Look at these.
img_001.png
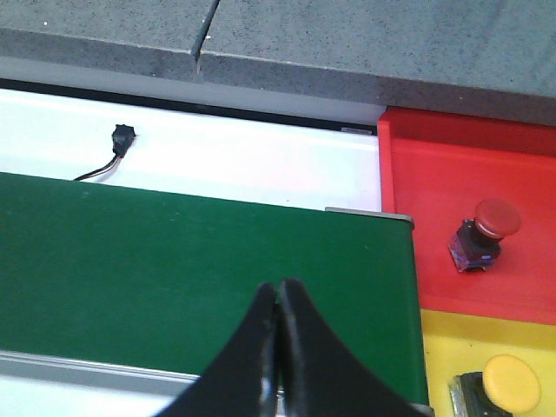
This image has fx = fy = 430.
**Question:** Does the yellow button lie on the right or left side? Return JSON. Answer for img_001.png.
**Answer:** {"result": "right"}

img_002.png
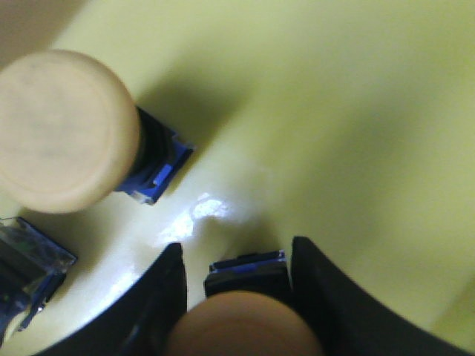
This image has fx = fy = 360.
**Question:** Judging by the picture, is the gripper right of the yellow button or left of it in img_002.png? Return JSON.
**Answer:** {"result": "right"}

